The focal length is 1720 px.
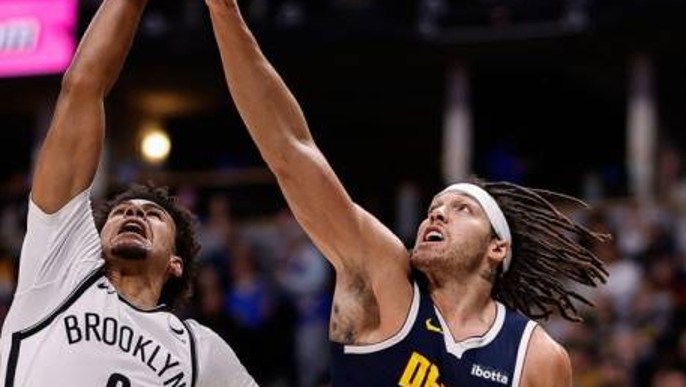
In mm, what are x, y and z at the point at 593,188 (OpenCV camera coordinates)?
(2813, -59, 19282)

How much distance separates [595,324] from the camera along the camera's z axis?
15.2 m

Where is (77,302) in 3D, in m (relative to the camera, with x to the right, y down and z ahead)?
(-0.86, 0.35, 5.53)

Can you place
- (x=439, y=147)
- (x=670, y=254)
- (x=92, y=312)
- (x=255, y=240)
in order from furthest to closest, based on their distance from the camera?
(x=439, y=147), (x=255, y=240), (x=670, y=254), (x=92, y=312)

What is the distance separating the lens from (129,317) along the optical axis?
5.60 metres

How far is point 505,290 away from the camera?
259 inches

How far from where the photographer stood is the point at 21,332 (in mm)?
5488

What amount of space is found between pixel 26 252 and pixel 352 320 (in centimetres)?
116

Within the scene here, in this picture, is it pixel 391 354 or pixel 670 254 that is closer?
pixel 391 354

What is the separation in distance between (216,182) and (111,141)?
2512mm

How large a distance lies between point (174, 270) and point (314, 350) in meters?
10.2

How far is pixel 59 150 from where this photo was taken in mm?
5502

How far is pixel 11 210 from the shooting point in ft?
70.5

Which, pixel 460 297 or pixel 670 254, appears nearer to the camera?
pixel 460 297

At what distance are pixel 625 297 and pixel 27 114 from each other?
1231 centimetres

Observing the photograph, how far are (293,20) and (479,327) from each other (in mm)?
14399

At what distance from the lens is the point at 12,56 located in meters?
21.7

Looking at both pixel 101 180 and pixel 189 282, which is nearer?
pixel 189 282

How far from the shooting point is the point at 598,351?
1472cm

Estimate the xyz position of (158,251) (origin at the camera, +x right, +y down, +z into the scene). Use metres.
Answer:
(-0.63, 0.20, 5.84)

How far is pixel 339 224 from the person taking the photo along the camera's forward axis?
19.1 ft

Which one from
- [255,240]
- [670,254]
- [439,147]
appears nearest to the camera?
[670,254]

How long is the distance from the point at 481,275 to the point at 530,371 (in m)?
0.40
